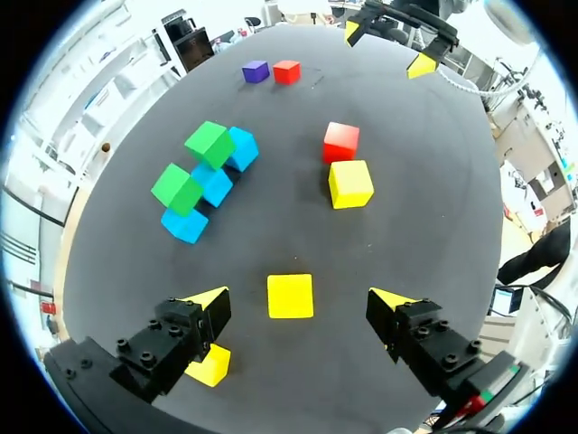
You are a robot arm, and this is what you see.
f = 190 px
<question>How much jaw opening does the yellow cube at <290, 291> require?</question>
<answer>Roughly 1.2 in.</answer>
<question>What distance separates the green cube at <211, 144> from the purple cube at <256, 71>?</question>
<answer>Roughly 7.6 in.</answer>
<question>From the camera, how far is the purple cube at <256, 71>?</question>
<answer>Roughly 8.8 in.</answer>
